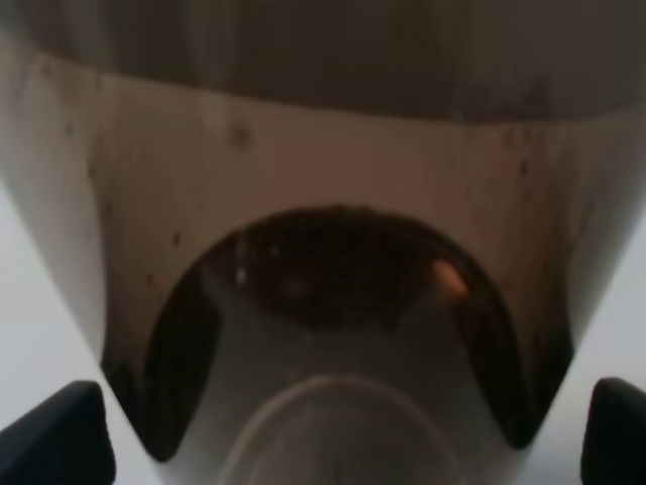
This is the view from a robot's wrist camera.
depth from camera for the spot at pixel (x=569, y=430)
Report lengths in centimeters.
20.5cm
